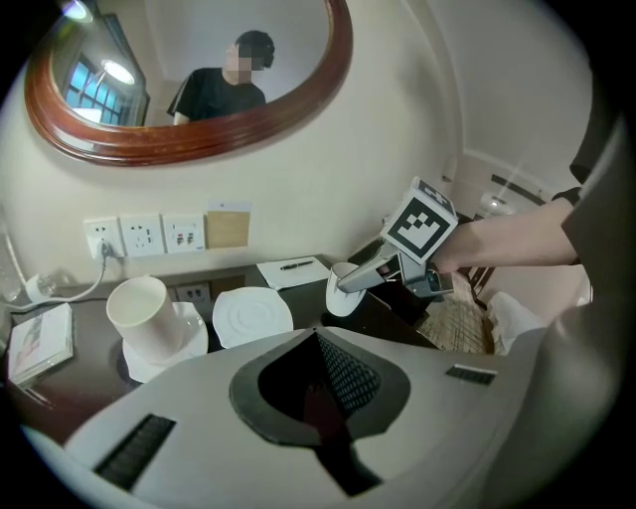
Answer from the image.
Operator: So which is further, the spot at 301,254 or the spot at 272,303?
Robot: spot at 301,254
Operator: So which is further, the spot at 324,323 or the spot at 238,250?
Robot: spot at 238,250
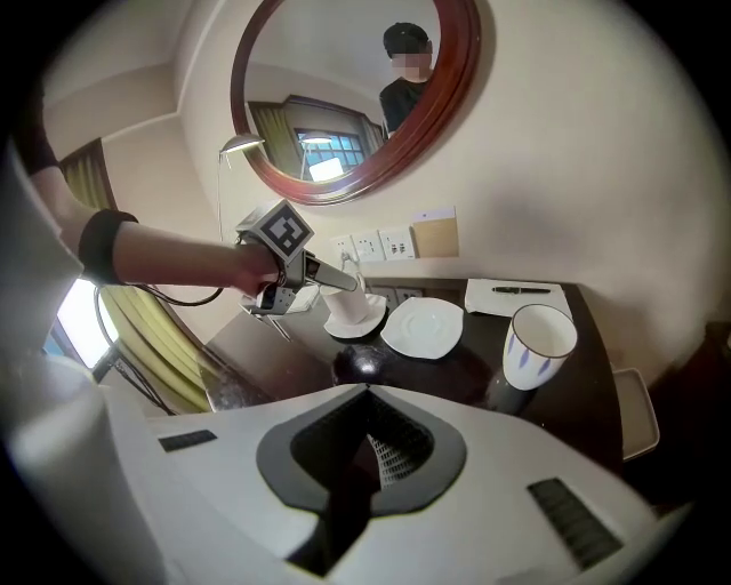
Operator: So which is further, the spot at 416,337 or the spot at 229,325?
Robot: spot at 229,325
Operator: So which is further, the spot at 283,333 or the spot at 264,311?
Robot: spot at 283,333
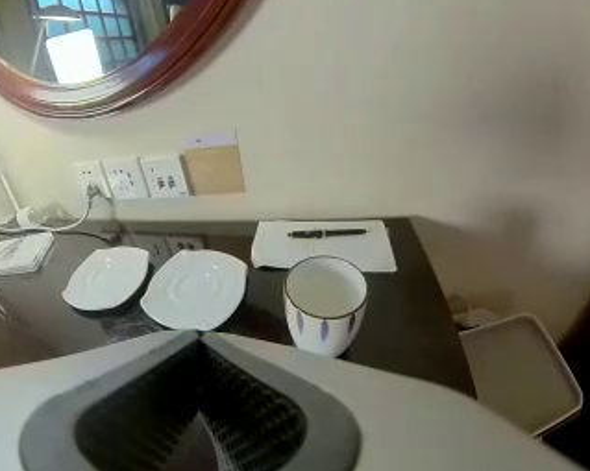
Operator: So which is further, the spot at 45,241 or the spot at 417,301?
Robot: spot at 45,241
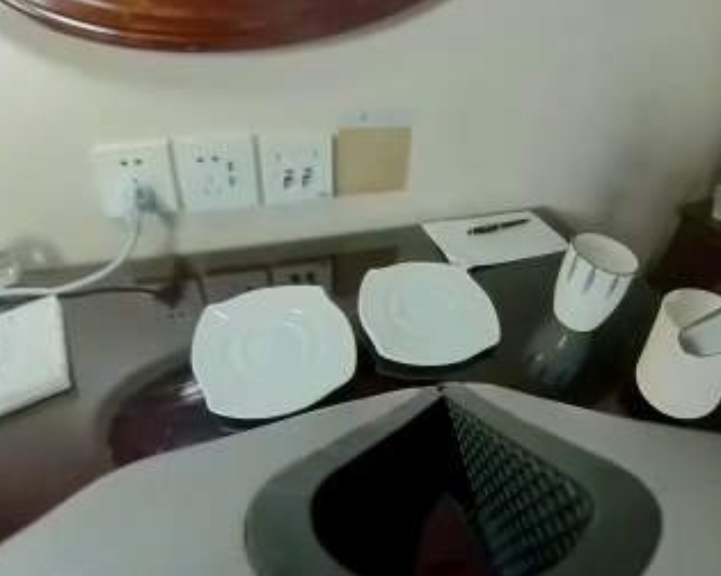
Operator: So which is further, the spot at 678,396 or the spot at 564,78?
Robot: spot at 564,78
